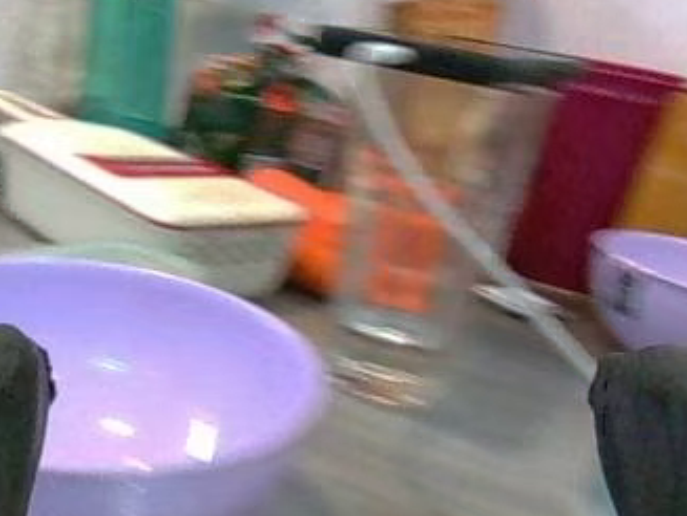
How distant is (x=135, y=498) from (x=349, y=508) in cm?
11.4

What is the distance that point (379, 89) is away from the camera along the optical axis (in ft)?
1.206

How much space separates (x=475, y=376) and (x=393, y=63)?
0.543 ft

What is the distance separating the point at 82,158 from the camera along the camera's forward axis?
493mm

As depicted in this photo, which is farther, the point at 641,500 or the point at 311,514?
the point at 311,514

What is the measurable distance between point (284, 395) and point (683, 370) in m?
0.202

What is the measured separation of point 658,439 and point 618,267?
1.358 feet

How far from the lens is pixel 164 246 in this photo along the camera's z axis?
0.440 metres

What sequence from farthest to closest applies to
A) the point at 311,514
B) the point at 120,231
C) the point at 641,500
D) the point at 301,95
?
the point at 301,95 > the point at 120,231 > the point at 311,514 > the point at 641,500

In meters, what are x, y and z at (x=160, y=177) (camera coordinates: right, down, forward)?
(-0.108, -0.048, 0.498)

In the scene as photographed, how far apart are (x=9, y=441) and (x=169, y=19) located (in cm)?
64.8

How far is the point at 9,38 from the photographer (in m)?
0.872

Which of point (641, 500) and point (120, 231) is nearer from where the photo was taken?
point (641, 500)

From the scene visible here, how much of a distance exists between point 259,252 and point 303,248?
0.040m

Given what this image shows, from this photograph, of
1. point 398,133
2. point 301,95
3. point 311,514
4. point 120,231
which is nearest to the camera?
point 311,514

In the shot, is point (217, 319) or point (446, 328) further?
point (446, 328)

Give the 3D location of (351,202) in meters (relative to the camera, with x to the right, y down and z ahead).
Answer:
(0.003, -0.025, 0.385)

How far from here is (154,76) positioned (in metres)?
0.680

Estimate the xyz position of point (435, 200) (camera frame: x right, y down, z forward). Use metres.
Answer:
(0.040, -0.025, 0.384)

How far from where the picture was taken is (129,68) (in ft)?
2.228

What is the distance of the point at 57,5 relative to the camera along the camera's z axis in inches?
33.32

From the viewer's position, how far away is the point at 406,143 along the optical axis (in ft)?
1.218

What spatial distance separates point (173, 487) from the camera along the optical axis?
0.213 m
